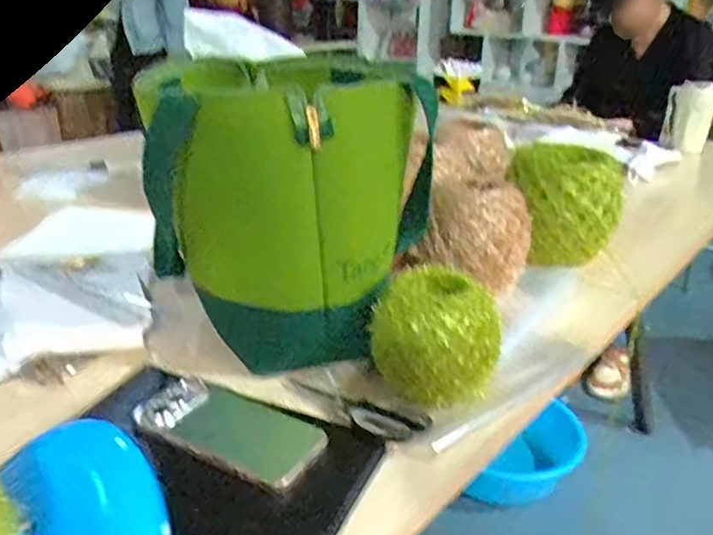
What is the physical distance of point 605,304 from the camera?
88.3cm

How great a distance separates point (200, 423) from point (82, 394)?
156mm

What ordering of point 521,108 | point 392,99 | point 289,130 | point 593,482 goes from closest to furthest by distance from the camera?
1. point 289,130
2. point 392,99
3. point 593,482
4. point 521,108

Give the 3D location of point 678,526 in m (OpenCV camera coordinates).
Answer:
(0.773, 0.623, 1.599)

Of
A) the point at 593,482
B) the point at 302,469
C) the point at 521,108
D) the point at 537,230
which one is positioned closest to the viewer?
the point at 302,469

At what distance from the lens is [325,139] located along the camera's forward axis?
2.004 ft

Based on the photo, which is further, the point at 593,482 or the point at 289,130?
the point at 593,482

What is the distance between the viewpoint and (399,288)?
2.112 feet

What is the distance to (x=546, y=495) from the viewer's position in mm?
1533

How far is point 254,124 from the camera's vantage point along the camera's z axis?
60.6 centimetres

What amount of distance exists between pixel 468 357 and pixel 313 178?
8.65 inches

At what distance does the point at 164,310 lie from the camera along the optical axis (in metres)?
0.803

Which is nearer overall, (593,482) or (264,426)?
(264,426)

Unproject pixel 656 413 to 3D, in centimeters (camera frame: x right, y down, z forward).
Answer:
(82.2, 40.0, 181.6)

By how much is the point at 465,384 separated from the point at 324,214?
0.208m

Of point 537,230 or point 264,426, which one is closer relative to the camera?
point 264,426

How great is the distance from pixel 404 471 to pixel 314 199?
254 millimetres

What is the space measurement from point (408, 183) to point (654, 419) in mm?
1430

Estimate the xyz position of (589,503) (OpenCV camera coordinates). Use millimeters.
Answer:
(545, 551, 1553)

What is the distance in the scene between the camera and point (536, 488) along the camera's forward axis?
154.2cm

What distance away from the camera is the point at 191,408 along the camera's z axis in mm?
571

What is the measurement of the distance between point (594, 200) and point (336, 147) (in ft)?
1.453

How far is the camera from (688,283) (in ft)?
7.455
